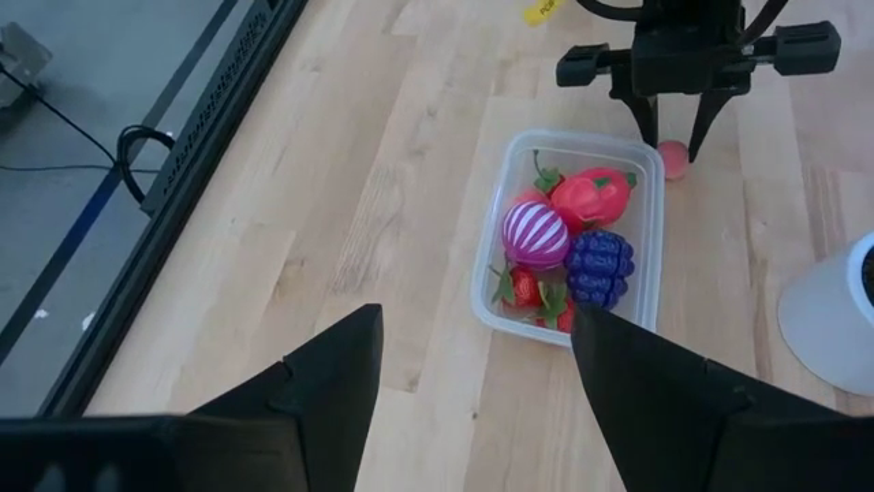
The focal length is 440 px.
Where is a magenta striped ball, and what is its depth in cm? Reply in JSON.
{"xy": [536, 238], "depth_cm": 32.1}
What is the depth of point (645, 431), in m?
0.075
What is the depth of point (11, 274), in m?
1.431
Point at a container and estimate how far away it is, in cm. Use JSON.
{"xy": [575, 152], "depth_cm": 36.4}
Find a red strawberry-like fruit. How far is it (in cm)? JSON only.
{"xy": [516, 293], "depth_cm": 32.8}
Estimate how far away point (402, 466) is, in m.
0.308
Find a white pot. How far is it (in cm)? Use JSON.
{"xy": [824, 309], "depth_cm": 28.1}
